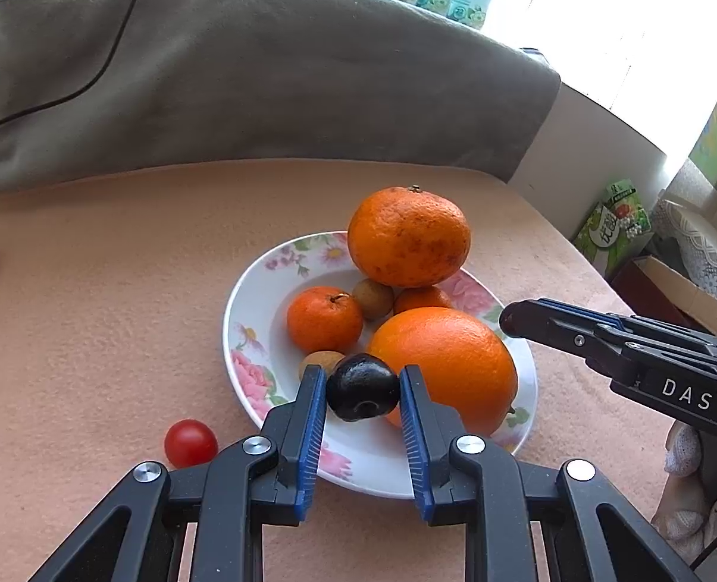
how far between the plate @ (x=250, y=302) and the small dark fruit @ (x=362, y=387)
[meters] 0.099 m
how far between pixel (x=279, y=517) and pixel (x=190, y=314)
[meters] 0.163 m
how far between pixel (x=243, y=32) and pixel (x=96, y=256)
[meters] 0.196 m
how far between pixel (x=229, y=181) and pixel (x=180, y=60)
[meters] 0.117 m
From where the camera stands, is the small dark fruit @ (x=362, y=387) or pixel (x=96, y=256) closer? The small dark fruit @ (x=362, y=387)
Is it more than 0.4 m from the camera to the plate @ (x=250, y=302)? No
